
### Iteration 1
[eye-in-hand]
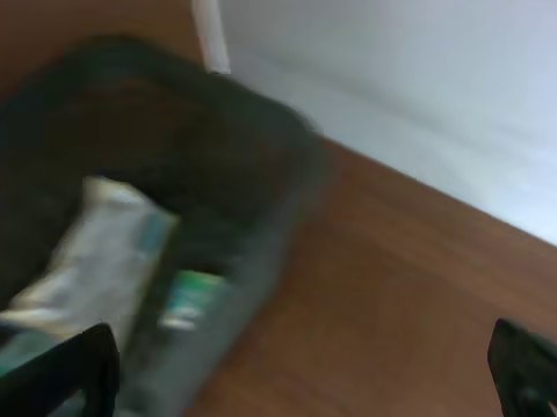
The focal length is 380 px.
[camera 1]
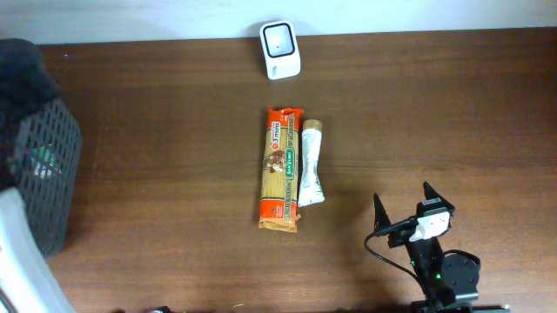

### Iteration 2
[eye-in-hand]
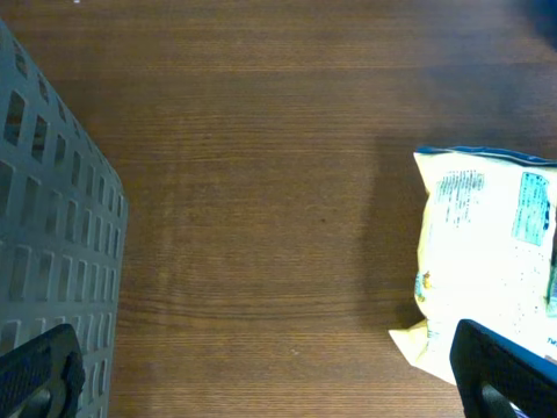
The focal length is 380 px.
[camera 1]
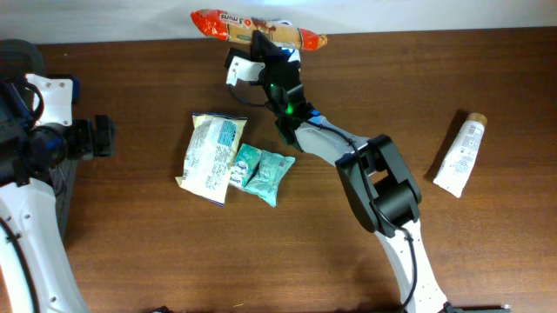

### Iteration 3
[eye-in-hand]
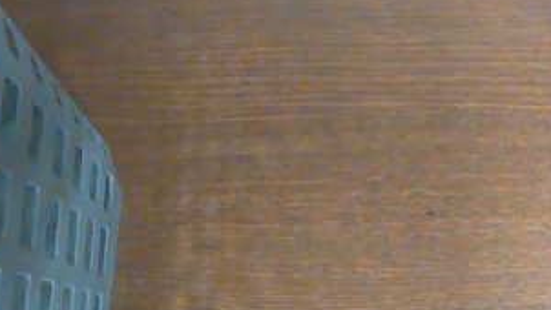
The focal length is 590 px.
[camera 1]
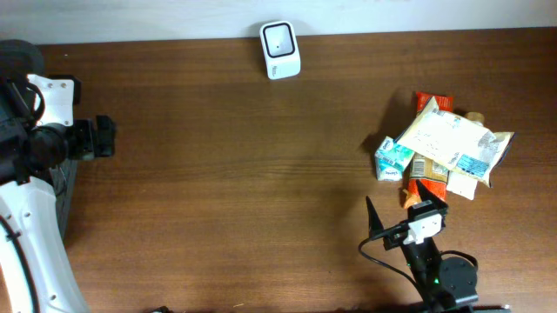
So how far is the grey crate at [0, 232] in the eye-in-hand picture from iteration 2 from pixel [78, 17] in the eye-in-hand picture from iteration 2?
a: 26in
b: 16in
b

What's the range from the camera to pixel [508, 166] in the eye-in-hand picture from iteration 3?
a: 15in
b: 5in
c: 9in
a

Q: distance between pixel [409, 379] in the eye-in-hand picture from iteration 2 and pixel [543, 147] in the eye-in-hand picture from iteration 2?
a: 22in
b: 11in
b

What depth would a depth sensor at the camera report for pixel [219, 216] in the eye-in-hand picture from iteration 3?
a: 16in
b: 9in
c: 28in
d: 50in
a

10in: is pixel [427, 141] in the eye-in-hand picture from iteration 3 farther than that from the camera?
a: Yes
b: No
a

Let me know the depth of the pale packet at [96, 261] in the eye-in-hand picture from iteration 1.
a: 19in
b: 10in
a

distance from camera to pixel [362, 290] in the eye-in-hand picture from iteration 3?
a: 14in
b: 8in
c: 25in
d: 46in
a

